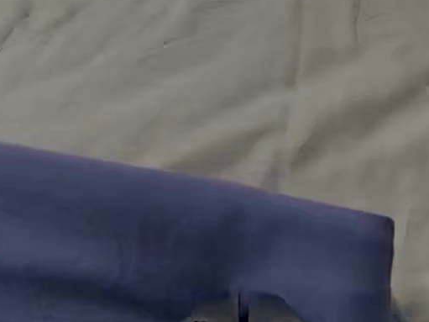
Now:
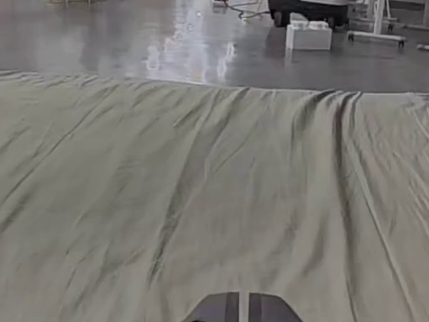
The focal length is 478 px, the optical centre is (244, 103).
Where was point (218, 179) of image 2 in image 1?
out of view
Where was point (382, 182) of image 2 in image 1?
out of view
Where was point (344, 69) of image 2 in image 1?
out of view
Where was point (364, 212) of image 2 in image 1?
out of view
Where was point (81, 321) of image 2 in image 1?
out of view
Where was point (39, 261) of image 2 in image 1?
out of view
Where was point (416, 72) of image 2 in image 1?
out of view
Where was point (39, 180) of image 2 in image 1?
out of view
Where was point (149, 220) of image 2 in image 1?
out of view
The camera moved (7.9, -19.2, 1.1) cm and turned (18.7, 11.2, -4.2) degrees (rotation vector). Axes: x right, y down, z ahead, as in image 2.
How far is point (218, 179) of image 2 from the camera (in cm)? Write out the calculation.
Match in image 1: out of view, so can't triangulate
Depth by eye ~ 65.3 cm
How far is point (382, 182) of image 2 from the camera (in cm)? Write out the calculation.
Match in image 1: out of view, so can't triangulate
Depth by eye ~ 66.0 cm
